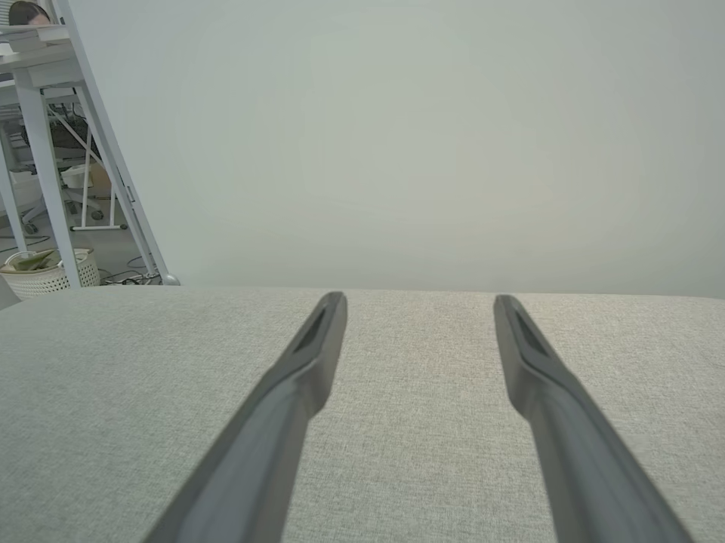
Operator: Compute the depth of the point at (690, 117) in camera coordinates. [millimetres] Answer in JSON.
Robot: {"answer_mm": 435}
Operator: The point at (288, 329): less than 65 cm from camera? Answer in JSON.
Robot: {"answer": true}
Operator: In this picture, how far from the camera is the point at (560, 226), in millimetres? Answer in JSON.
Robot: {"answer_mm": 558}
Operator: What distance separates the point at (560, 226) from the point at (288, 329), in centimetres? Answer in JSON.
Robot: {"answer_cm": 44.2}
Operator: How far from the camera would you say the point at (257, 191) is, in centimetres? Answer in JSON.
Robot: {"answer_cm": 73.5}
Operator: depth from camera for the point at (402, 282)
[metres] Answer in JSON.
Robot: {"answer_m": 0.711}
